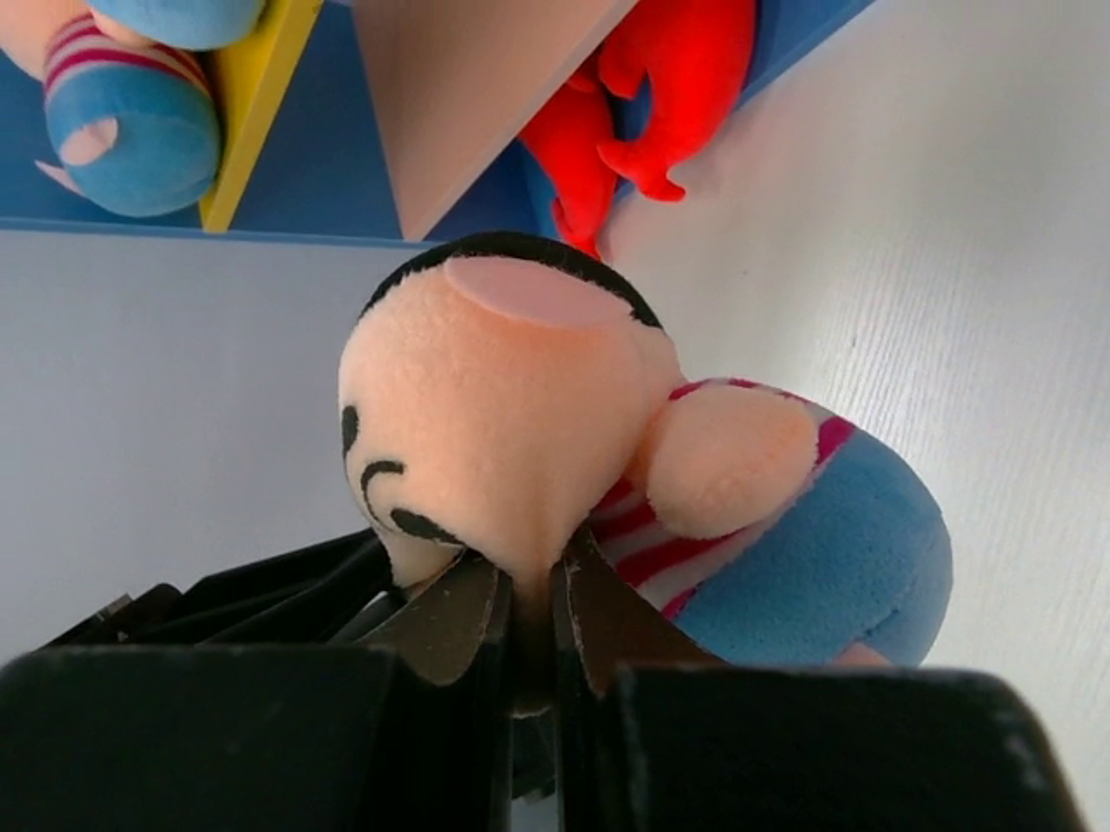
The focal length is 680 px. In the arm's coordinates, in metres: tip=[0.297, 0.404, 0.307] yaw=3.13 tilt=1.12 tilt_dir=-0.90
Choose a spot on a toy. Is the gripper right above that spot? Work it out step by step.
Toy: pixel (517, 406)
Where the gripper would land: (1013, 431)
Error right in the image ≈ 0.033 m (measured in the arm's xy plane; from this camera angle, the point appears left of the landing spot)
Error up in the image ≈ 0.026 m
Image right, in the arm's axes = (cos(yaw), sin(yaw)) = (cos(3.13), sin(3.13)) = (-1.000, 0.012)
Image up, in the arm's axes = (-sin(yaw), cos(yaw)) = (-0.012, -1.000)
Move = error right * image right + error up * image up = 0.033 * (-1.000, 0.012) + 0.026 * (-0.012, -1.000) = (-0.033, -0.026) m
Target = tip + move = (0.297, 0.404) + (-0.033, -0.026) = (0.264, 0.378) m
Length of the move = sqrt((-0.033)^2 + (-0.026)^2) = 0.042 m
Lined up (within 0.02 m)? 0.042 >= 0.02, so no
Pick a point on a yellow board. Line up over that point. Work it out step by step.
Yellow board: pixel (252, 70)
Where the gripper would land: (1013, 431)
Error right in the image ≈ -0.222 m
Error up in the image ≈ 0.163 m
Image right, in the arm's axes = (cos(yaw), sin(yaw)) = (cos(3.13), sin(3.13)) = (-1.000, 0.012)
Image up, in the arm's axes = (-sin(yaw), cos(yaw)) = (-0.012, -1.000)
Move = error right * image right + error up * image up = -0.222 * (-1.000, 0.012) + 0.163 * (-0.012, -1.000) = (0.220, -0.166) m
Target = tip + move = (0.297, 0.404) + (0.220, -0.166) = (0.517, 0.238) m
Length of the move = sqrt(0.220^2 + (-0.166)^2) = 0.276 m
Lined up already (within 0.02 m)? 0.276 >= 0.02, so no
